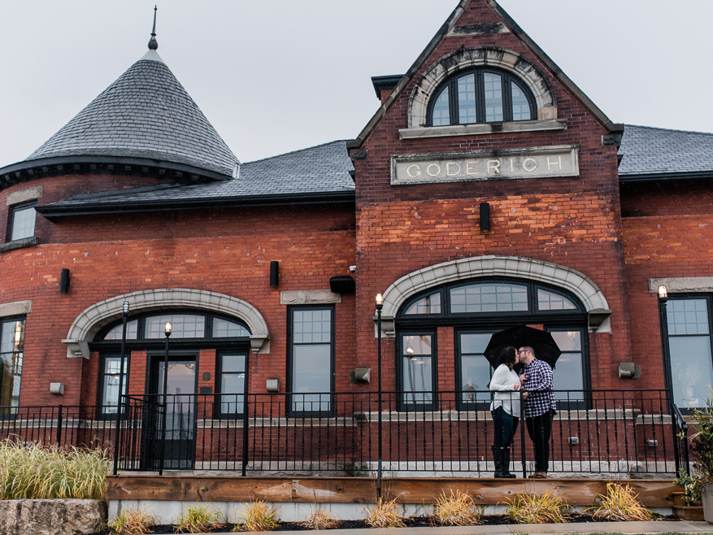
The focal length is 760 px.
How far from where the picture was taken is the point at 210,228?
15.1 metres

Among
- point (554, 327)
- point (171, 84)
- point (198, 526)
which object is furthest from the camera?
point (171, 84)

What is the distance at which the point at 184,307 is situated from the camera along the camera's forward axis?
14793 mm

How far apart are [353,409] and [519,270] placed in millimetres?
3541

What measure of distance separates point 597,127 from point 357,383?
5899mm

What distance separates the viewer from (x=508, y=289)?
12.7 metres

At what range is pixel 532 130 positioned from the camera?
1290cm

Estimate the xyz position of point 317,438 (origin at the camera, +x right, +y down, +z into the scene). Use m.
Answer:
(-0.71, 3.10, 13.70)

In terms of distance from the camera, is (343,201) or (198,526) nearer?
(198,526)

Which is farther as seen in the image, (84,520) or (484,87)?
(484,87)

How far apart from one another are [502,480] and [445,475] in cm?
196

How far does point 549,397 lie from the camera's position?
33.1 feet

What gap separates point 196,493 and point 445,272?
535 centimetres

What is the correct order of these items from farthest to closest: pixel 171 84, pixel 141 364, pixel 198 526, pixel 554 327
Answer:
pixel 171 84, pixel 141 364, pixel 554 327, pixel 198 526

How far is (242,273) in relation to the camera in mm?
14710

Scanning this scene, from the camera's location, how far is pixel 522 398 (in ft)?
32.8

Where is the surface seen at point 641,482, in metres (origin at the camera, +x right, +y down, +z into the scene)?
(3.50, 2.64, 9.32)

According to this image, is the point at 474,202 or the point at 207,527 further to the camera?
the point at 474,202

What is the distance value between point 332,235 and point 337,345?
2.14 meters

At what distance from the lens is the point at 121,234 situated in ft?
50.1

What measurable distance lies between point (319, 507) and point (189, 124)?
1124cm

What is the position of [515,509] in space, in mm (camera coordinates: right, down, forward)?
(1902, 2902, 9085)

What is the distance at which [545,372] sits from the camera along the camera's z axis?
10.3m
